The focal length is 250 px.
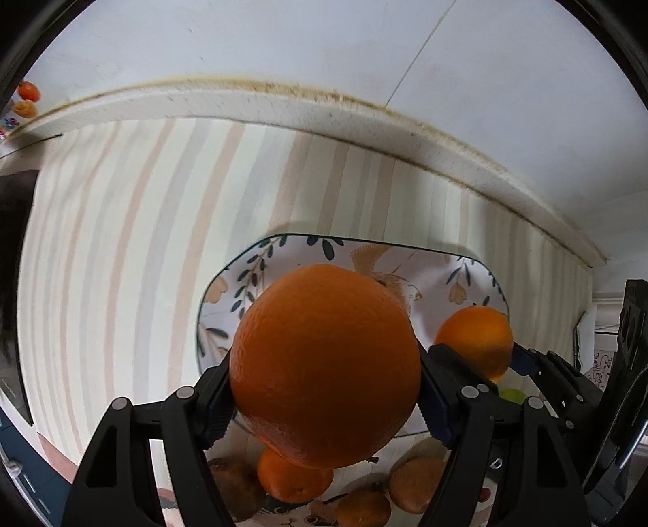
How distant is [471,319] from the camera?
13.8 cm

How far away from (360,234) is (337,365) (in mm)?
155

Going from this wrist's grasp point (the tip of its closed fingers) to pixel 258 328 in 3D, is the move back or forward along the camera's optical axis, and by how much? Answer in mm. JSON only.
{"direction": "back", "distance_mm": 56}

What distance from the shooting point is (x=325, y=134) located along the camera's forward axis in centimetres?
20.6

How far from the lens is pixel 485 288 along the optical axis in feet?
0.661

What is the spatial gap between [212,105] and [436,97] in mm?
190

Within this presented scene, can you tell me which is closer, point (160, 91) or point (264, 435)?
point (264, 435)

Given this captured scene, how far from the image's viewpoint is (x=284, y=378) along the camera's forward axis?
6.7cm

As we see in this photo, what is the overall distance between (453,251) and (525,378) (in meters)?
0.221

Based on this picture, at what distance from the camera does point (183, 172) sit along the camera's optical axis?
184mm

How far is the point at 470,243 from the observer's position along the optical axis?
0.226 metres

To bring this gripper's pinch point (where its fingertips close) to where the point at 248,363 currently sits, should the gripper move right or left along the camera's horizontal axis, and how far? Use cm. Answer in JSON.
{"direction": "left", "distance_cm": 2.4}

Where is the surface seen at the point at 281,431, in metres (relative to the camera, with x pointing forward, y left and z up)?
(0.068, 0.014, -0.051)

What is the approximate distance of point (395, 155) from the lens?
217 mm

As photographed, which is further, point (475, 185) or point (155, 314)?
point (475, 185)

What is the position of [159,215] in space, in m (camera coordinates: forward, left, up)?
(0.179, 0.145, 0.052)

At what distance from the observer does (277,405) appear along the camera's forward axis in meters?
0.067

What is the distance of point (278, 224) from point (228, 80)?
0.139 meters

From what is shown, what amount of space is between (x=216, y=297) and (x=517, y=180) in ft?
1.022

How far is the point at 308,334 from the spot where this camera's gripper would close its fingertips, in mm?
64

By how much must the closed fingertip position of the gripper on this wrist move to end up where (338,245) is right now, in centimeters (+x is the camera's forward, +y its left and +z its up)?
(4.5, -1.0, 5.6)

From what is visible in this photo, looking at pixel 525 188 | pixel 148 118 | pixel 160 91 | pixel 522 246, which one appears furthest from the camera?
pixel 522 246

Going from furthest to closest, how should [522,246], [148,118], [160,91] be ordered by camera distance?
[522,246], [148,118], [160,91]

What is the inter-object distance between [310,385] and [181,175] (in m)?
0.210

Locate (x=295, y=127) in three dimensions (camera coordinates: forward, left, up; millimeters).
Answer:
(201, 28, 136)

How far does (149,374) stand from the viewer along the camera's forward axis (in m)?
0.168

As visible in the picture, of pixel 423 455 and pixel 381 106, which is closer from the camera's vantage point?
pixel 381 106
